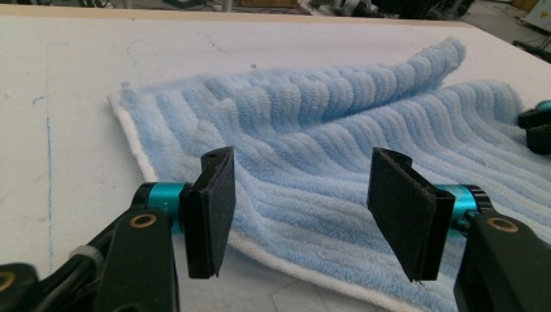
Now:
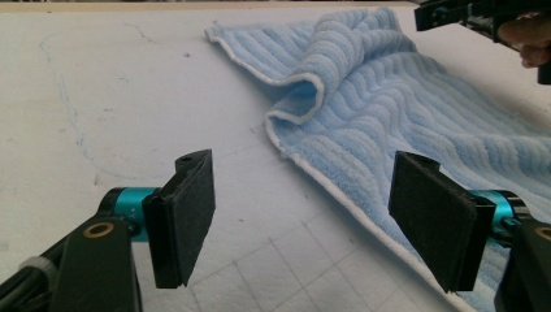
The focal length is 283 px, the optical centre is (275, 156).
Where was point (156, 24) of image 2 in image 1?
[224, 34]
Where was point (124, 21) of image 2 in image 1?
[196, 30]
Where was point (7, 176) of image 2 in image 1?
[107, 169]
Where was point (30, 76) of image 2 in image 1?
[120, 78]
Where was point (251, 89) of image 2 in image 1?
hidden
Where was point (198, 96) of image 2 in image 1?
hidden
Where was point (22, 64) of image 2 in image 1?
[114, 67]
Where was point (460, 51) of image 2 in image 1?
[523, 76]
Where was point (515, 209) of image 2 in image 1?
on the gripper
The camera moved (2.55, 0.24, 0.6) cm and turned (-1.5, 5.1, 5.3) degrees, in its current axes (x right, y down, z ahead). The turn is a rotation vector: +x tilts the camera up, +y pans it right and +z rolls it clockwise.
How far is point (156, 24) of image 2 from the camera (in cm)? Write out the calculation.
Match in image 1: (224, 34)
Lens distortion: small
Corrected for the turn = (224, 34) rotated by (1.5, -5.1, -5.3) degrees = (185, 29)
Disparity in x = 185 - 156 = 29 px
Pixels from centre = 185 - 275 = -90 px
Depth = (focal length × move right - pixels from centre × move ahead) / disparity = (283 × 2.55 - (-90) × 0.6) / 29 = (721.65 - (-54)) / 29 = 775.65 / 29 = 26.7 cm
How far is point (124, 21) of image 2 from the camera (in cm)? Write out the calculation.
Match in image 1: (196, 30)
Lens distortion: small
Corrected for the turn = (196, 30) rotated by (1.5, -5.1, -5.3) degrees = (155, 26)
Disparity in x = 155 - 124 = 31 px
Pixels from centre = 155 - 275 = -120 px
Depth = (focal length × move right - pixels from centre × move ahead) / disparity = (283 × 2.55 - (-120) × 0.6) / 31 = (721.65 - (-72)) / 31 = 793.65 / 31 = 25.6 cm
